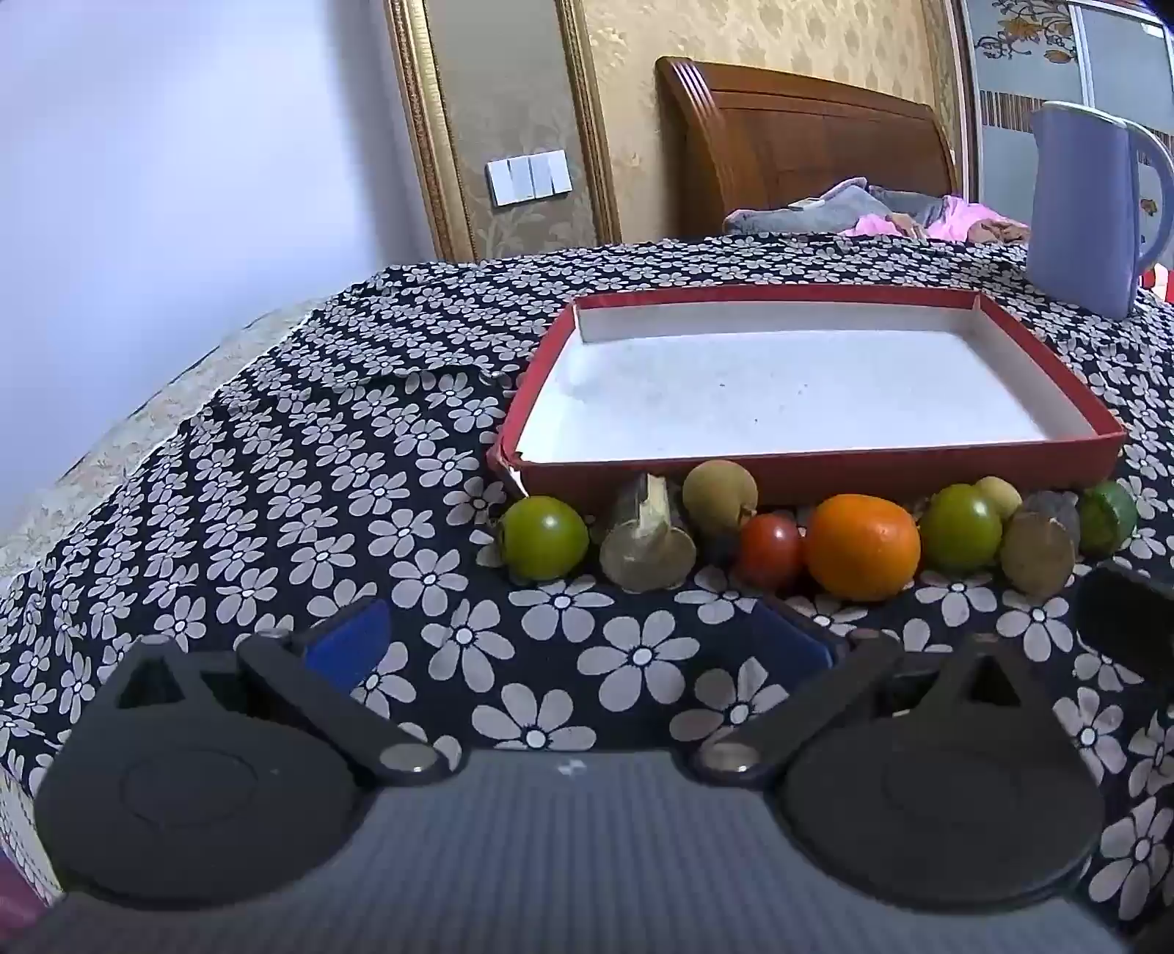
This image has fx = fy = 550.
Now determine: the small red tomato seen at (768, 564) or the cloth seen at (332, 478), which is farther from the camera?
The cloth.
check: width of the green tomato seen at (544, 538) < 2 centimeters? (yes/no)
No.
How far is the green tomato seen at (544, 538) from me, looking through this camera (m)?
0.200 meters.
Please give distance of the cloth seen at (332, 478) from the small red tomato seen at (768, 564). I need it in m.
0.244 meters.
